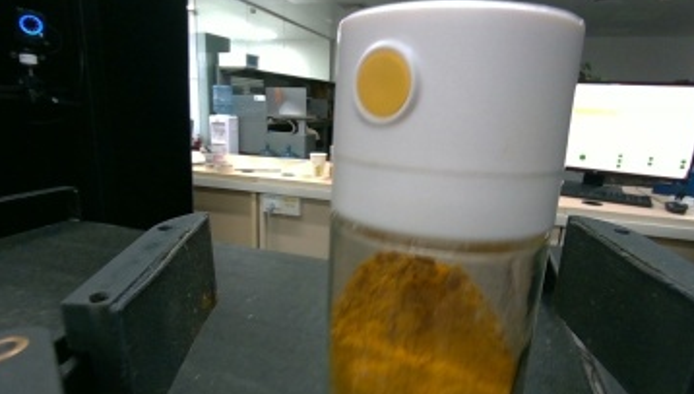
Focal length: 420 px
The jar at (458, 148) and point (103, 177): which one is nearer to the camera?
The jar at (458, 148).

